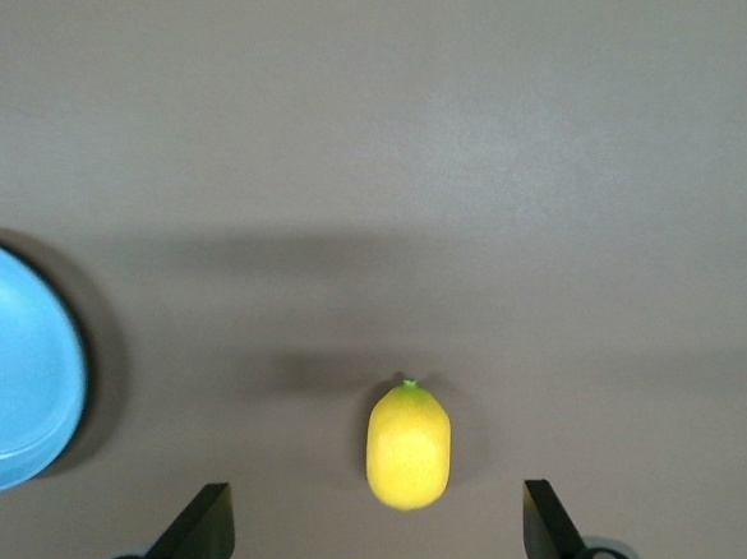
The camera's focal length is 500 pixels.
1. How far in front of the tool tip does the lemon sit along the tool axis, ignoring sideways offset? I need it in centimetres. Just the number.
14.5
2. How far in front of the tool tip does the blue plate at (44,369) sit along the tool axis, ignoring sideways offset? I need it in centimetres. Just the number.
19.5
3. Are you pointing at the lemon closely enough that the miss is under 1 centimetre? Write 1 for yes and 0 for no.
0
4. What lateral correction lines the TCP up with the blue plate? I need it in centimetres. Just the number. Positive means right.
-25.5
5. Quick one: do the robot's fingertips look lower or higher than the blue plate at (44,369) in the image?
lower
